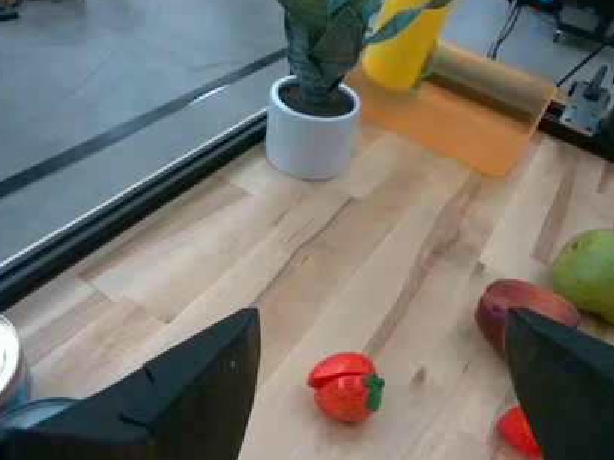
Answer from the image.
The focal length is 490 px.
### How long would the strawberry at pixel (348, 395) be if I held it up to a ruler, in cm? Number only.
4.4

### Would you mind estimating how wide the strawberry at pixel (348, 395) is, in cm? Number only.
3.1

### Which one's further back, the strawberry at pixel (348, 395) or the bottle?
bottle

